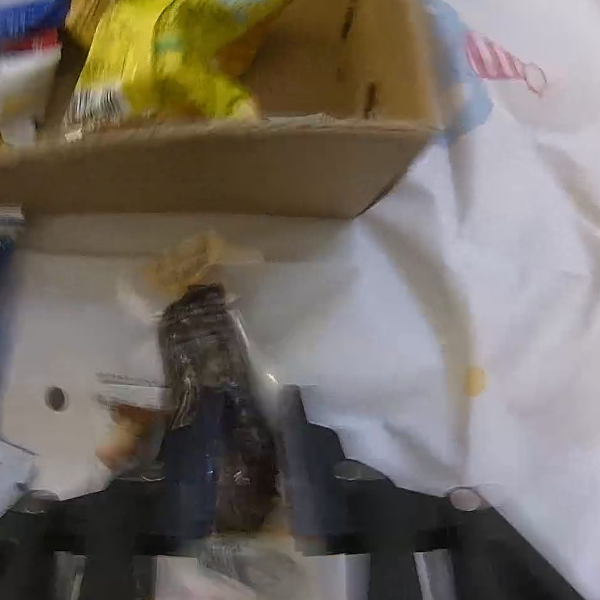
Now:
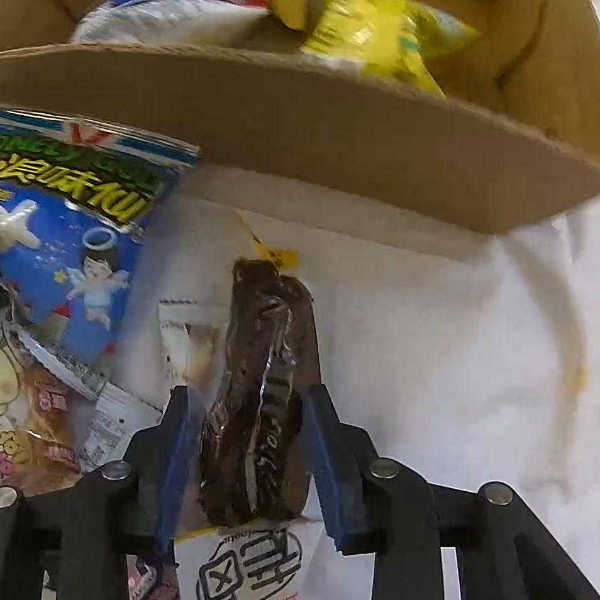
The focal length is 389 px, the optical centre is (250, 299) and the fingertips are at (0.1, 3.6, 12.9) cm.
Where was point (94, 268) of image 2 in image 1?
out of view
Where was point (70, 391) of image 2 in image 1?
out of view
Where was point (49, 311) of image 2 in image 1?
out of view
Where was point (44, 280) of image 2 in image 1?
out of view
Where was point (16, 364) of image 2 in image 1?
out of view
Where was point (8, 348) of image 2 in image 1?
out of view
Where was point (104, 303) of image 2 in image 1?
out of view
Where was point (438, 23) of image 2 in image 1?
[224, 0]
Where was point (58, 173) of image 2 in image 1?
out of view
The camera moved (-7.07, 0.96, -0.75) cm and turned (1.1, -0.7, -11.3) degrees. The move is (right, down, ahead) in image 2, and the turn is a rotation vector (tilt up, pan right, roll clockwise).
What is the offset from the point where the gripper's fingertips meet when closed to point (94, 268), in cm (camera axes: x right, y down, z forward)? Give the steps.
Match in image 1: out of view, so can't triangulate
Depth by eye ≈ 13.2 cm
Right of the camera ≈ -5.6 cm
Down from the camera ≈ -1.1 cm
From the fingertips = (right, down, depth) - fingertips = (-5.6, -1.1, 13.2) - (0.1, 3.6, 12.9) = (-5.7, -4.7, 0.3) cm
Between the fingers? no
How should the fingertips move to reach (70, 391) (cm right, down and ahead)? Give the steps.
Match in image 1: out of view, so can't triangulate
Depth by eye ≈ 13.9 cm
Right of the camera ≈ -7.1 cm
Down from the camera ≈ 3.6 cm
From the fingertips = (right, down, depth) - fingertips = (-7.1, 3.6, 13.9) - (0.1, 3.6, 12.9) = (-7.2, 0.0, 1.0) cm
Between the fingers? no
